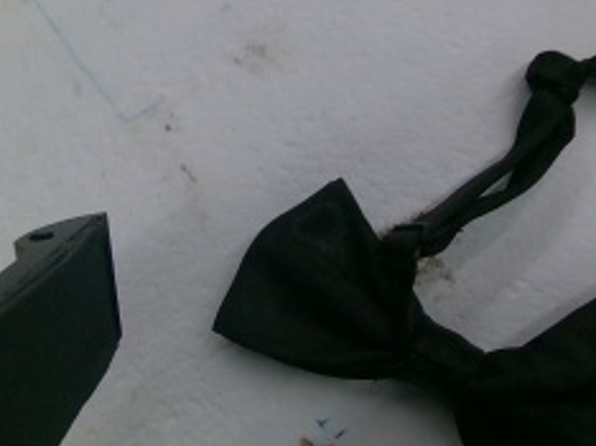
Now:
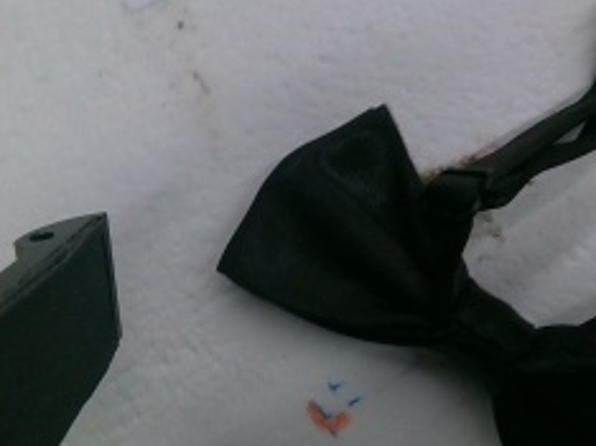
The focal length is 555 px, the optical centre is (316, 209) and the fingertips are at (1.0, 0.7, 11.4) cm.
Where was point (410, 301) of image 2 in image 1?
[375, 339]
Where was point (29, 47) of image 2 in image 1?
[43, 158]
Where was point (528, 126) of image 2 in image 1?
[464, 182]
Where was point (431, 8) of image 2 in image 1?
[375, 94]
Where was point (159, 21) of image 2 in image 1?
[150, 126]
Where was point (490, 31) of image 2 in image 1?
[425, 108]
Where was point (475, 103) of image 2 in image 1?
[418, 168]
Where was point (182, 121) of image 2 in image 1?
[174, 207]
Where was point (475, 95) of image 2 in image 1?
[417, 162]
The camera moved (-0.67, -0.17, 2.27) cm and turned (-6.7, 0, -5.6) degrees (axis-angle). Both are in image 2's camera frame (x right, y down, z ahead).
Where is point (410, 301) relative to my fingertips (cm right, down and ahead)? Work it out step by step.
Match in image 1: (375, 339)
Lens distortion: small
Without the rotation = (375, 339) rotated by (6.7, 0, 5.6) degrees = (364, 277)
Disparity in x = 364 - 410 = -46 px
Pixels from centre = 364 - 316 = 48 px
Depth = (focal length * move right - pixels from centre * move ahead) / disparity = (555 * (-0.67) - 48 * 2.27) / (-46) = (-371.85 - 108.96) / (-46) = -480.81 / (-46) = 10.5 cm
Right of the camera = (x - centre x) * depth / focal length = (410 - 316) * 10.5 / 555 = 1.8 cm
Down from the camera = (y - centre y) * depth / focal length = (301 - 209) * 10.5 / 555 = 1.7 cm
Offset = (right, down, depth) - fingertips = (1.8, 1.7, 10.5) - (1.0, 0.7, 11.4) = (0.8, 1.0, -0.9) cm
Would closing now pinch that exact spot? yes
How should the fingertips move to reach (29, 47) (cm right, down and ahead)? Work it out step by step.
Match in image 1: (43, 158)
Lens distortion: small
Without the rotation = (43, 158) rotated by (6.7, 0, 5.6) degrees = (47, 64)
Disparity in x = 47 - 29 = 18 px
Pixels from centre = 47 - 316 = -269 px
Depth = (focal length * move right - pixels from centre * move ahead) / disparity = (555 * (-0.67) - (-269) * 2.27) / 18 = (-371.85 - (-610.63)) / 18 = 238.78 / 18 = 13.3 cm
Right of the camera = (x - centre x) * depth / focal length = (29 - 316) * 13.3 / 555 = -6.9 cm
Down from the camera = (y - centre y) * depth / focal length = (47 - 209) * 13.3 / 555 = -3.9 cm
Offset = (right, down, depth) - fingertips = (-6.9, -3.9, 13.3) - (1.0, 0.7, 11.4) = (-7.9, -4.6, 1.9) cm
Would closing now pinch that exact spot? no
